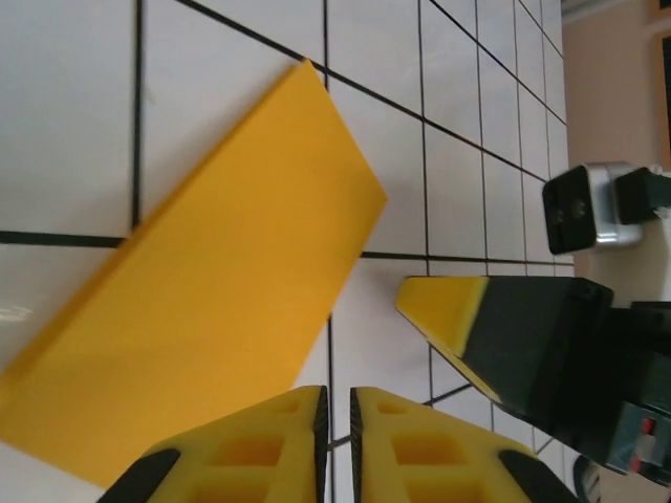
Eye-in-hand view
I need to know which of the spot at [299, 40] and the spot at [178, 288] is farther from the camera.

The spot at [299, 40]

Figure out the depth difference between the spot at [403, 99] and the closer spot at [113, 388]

0.147 m

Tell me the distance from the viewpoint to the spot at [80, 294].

0.133 m

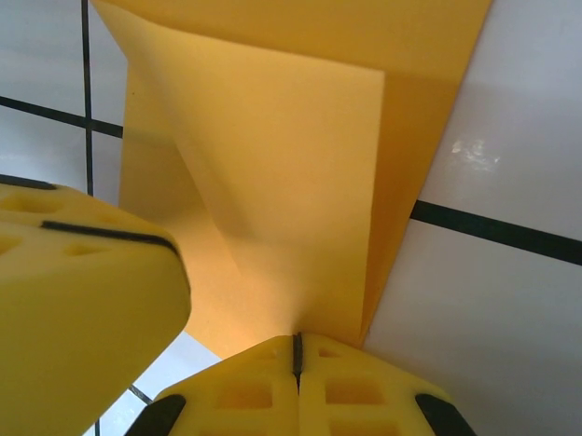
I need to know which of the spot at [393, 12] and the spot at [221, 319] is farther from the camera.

The spot at [221, 319]

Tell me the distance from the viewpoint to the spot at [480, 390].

0.073 m

